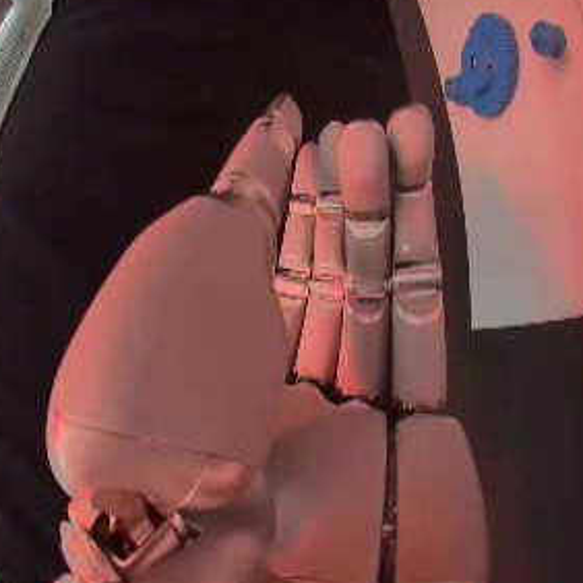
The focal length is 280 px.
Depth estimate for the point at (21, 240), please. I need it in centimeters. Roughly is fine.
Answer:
64 centimeters
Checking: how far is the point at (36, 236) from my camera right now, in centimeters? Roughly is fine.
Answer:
64 centimeters
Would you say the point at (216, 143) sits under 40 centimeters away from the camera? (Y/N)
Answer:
N
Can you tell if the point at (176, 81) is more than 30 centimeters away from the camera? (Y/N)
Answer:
Y
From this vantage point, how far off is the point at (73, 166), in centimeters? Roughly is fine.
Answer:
66 centimeters
